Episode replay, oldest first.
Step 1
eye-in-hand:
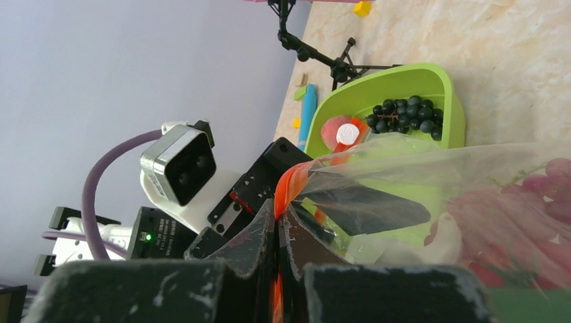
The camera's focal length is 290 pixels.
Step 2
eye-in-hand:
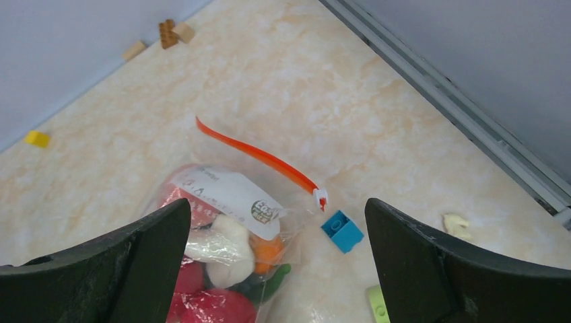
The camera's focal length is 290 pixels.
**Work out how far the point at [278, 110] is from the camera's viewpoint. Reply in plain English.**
I'd estimate 17.3 inches.

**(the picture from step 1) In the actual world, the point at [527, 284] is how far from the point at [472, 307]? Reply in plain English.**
Around 12.7 inches.

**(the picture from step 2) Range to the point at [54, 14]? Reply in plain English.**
About 19.1 inches.

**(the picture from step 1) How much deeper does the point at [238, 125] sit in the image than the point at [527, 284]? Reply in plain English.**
Just about 24.1 inches.

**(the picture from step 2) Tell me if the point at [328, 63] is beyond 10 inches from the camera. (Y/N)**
Y

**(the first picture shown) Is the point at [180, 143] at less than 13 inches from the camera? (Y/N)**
Y

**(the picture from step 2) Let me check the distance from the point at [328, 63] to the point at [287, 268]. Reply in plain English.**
About 11.9 inches.

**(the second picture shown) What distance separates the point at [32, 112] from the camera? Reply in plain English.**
The camera is 23.2 inches from the point at [32, 112].

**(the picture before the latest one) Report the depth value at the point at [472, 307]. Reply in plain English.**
Maybe 1.2 inches.

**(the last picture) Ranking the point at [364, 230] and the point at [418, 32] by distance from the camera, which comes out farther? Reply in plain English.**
It would be the point at [418, 32].

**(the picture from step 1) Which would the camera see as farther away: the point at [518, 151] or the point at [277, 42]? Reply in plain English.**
That would be the point at [277, 42].

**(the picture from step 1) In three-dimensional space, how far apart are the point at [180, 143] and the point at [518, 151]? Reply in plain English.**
Around 13.0 inches, point to point.

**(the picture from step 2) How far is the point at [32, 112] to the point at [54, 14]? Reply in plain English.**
roughly 8.7 inches

